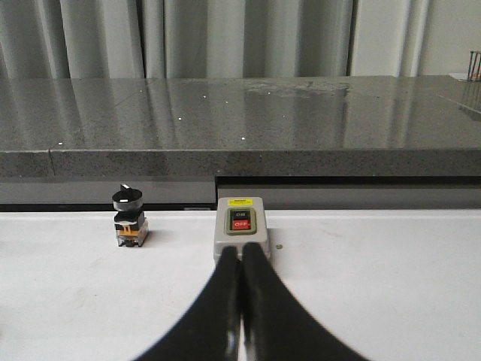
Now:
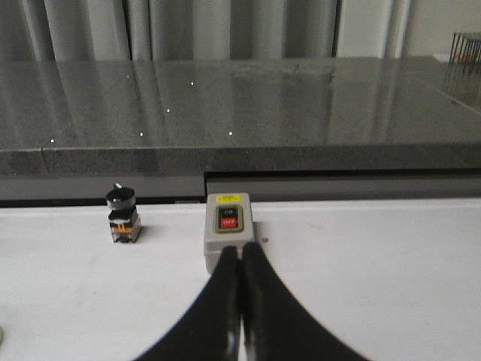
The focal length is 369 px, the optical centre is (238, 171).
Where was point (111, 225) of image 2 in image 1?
[117, 227]
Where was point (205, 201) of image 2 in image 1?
[216, 207]
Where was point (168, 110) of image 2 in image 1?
[180, 118]
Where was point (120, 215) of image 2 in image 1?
[126, 217]
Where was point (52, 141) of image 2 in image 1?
[60, 143]
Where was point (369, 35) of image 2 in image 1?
[383, 54]
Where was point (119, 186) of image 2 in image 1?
[127, 187]
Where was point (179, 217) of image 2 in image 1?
[188, 224]
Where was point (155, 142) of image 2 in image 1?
[165, 145]
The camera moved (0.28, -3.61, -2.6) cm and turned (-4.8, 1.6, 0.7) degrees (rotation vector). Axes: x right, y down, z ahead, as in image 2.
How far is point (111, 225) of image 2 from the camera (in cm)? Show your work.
Match in image 1: (117, 227)
Lens distortion: small
Corrected for the turn = (117, 227) rotated by (4.8, -1.6, -0.7) degrees = (107, 198)
Disparity in y = 198 - 225 = -27 px
Pixels from centre = 198 - 171 = 27 px
Depth = (focal length × move down - pixels from centre × move ahead) / disparity = (369 × (-3.61) - 27 × (-2.6)) / (-27) = (-1332.09 - (-70.2)) / (-27) = -1261.89 / (-27) = 46.7 cm
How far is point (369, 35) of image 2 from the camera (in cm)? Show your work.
Match in image 1: (383, 54)
Lens distortion: small
Corrected for the turn = (383, 54) rotated by (4.8, -1.6, -0.7) degrees = (374, 19)
Disparity in y = 19 - 35 = -16 px
Pixels from centre = 19 - 171 = -152 px
Depth = (focal length × move down - pixels from centre × move ahead) / disparity = (369 × (-3.61) - (-152) × (-2.6)) / (-16) = (-1332.09 - 395.2) / (-16) = -1727.29 / (-16) = 108.0 cm
